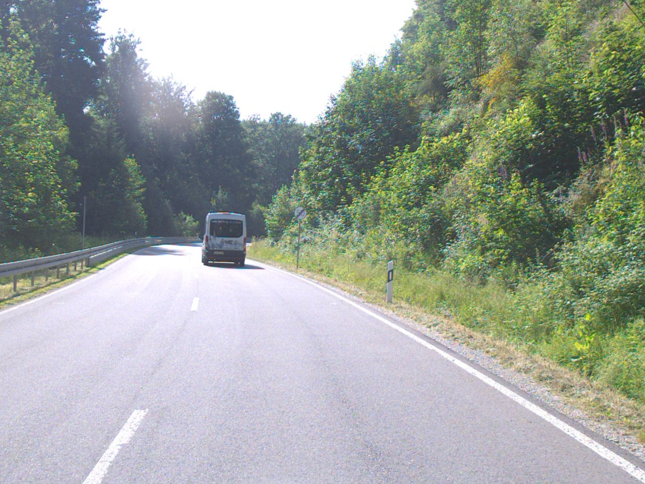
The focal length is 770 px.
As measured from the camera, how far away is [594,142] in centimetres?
2213

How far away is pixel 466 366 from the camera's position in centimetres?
933

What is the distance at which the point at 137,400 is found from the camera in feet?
23.3

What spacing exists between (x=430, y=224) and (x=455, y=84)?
20353 mm

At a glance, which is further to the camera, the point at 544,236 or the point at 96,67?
the point at 96,67

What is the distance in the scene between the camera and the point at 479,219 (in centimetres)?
1980

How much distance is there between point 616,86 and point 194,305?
1236cm

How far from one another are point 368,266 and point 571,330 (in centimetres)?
1542

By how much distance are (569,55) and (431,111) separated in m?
20.3

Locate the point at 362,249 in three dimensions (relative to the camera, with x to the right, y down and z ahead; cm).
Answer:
(171, 30, 3270)

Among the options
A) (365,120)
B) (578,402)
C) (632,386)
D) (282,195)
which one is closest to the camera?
(578,402)

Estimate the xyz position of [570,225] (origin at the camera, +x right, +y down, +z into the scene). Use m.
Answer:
(5.98, -0.39, 18.89)

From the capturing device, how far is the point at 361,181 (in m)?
48.4

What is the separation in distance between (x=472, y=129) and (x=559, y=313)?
23189mm

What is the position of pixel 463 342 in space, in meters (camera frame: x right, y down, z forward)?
(2.09, 1.42, 11.56)

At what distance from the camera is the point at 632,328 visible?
10.9 m

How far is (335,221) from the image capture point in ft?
143

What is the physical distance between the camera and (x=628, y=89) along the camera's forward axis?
67.1 feet

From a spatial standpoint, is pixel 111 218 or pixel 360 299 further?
pixel 111 218

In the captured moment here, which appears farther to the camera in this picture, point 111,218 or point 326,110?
point 111,218

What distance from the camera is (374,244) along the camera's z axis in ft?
98.8

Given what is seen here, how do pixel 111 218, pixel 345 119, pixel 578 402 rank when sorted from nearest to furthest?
pixel 578 402 → pixel 345 119 → pixel 111 218

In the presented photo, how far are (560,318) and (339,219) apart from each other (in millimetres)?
29643
